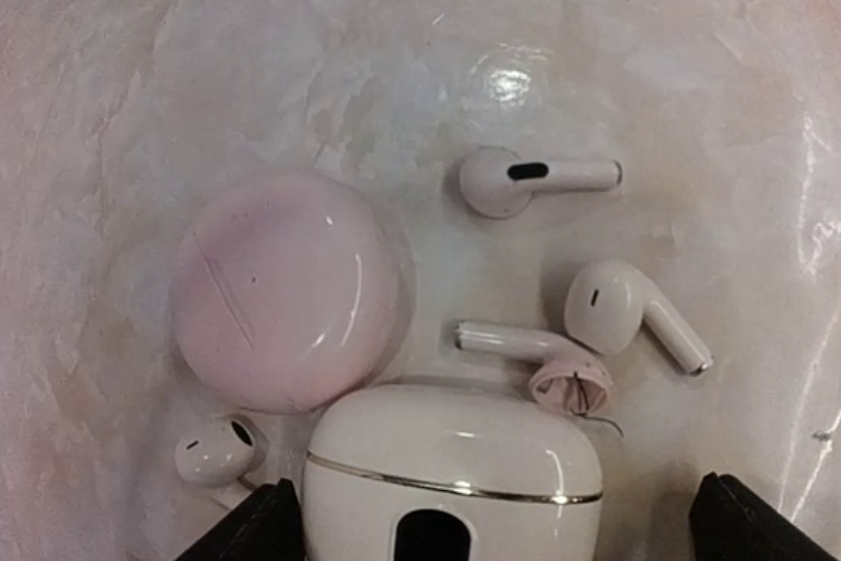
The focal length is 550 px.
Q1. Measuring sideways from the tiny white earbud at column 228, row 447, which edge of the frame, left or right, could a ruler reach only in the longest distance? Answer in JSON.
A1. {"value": "right"}

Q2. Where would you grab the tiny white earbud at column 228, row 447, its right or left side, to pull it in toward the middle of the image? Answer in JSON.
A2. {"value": "right"}

